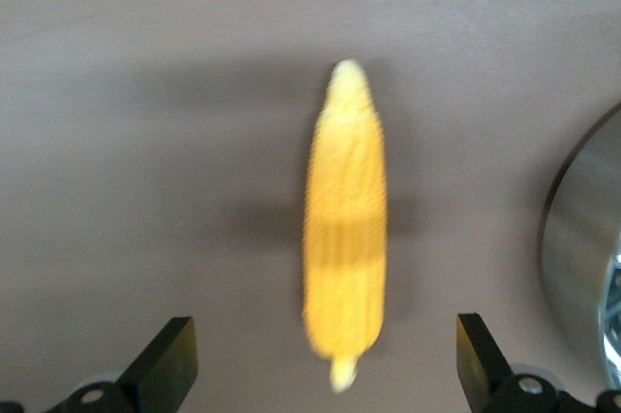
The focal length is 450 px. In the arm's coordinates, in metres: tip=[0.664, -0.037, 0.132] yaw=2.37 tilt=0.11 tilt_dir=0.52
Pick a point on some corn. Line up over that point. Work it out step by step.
Corn: pixel (345, 230)
Going straight down, the gripper lands at: (340, 234)
Gap right in the picture ≈ 0.003 m
Gap up in the picture ≈ 0.003 m
Picture right, in the arm's axes = (cos(yaw), sin(yaw)) = (cos(2.37), sin(2.37)) = (-0.717, 0.697)
Picture up, in the arm's axes = (-sin(yaw), cos(yaw)) = (-0.697, -0.717)
Move = gap right × picture right + gap up × picture up = 0.003 × (-0.717, 0.697) + 0.003 × (-0.697, -0.717) = (-0.004, 0.000) m
New position = tip + move = (0.664, -0.037) + (-0.004, 0.000) = (0.660, -0.037) m
Length of the move = √((-0.004)² + 0.000²) = 0.004 m
Lined up to begin with (within 0.02 m)? 0.004 < 0.02, so yes
